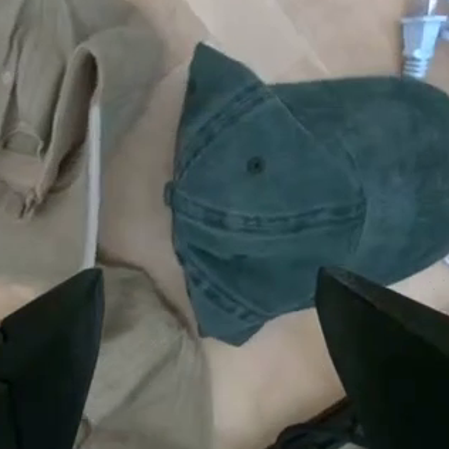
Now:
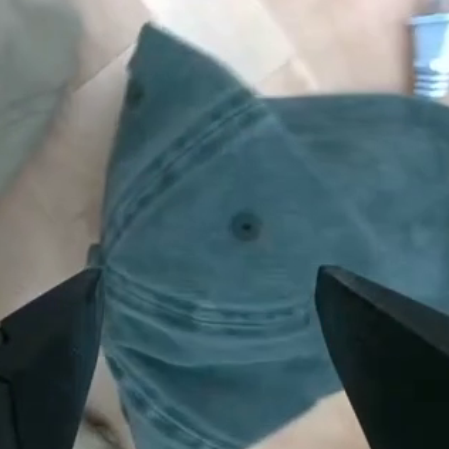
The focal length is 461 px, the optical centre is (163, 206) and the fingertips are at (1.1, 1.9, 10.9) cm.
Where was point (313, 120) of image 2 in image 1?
[317, 97]
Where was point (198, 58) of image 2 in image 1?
[229, 63]
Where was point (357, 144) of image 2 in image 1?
[350, 113]
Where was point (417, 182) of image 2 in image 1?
[395, 140]
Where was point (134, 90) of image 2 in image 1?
[191, 83]
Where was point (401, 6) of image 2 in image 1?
[394, 10]
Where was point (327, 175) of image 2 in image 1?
[322, 135]
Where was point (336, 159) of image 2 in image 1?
[333, 124]
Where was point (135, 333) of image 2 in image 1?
[191, 233]
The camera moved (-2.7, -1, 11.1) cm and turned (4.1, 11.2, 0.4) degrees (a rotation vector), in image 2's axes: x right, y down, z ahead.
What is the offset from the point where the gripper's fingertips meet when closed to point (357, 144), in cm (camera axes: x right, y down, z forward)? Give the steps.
Same point in image 1: (350, 113)
Lens distortion: small
Corrected for the turn = (350, 113) rotated by (-4.1, -11.2, -0.4) degrees = (250, 150)
Shift in x = 250 - 357 = -107 px
Pixels from centre = 250 - 163 = 87 px
Depth = (focal length * move right - pixels from centre * move ahead) / shift = (461 * (-2.7) - 87 * 11.1) / (-107) = (-1244.7 - 965.7) / (-107) = -2210.4 / (-107) = 20.7 cm
Right of the camera = (x - centre x) * depth / focal length = (357 - 163) * 20.7 / 461 = 8.7 cm
Down from the camera = (y - centre y) * depth / focal length = (144 - 206) * 20.7 / 461 = -2.8 cm
From the fingertips = (right, down, depth) - fingertips = (8.7, -2.8, 20.7) - (1.1, 1.9, 10.9) = (7.6, -4.7, 9.8) cm
Between the fingers? no
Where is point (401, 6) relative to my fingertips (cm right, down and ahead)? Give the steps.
Same point in image 1: (394, 10)
Lens distortion: small
Corrected for the turn = (394, 10) rotated by (-4.1, -11.2, -0.4) degrees = (285, 59)
Shift in x = 285 - 401 = -116 px
Pixels from centre = 285 - 163 = 122 px
Depth = (focal length * move right - pixels from centre * move ahead) / shift = (461 * (-2.7) - 122 * 11.1) / (-116) = (-1244.7 - 1354.2) / (-116) = -2598.9 / (-116) = 22.4 cm
Right of the camera ≈ 11.7 cm
Down from the camera ≈ -9.8 cm
From the fingertips = (right, down, depth) - fingertips = (11.7, -9.8, 22.4) - (1.1, 1.9, 10.9) = (10.6, -11.7, 11.5) cm
Between the fingers? no
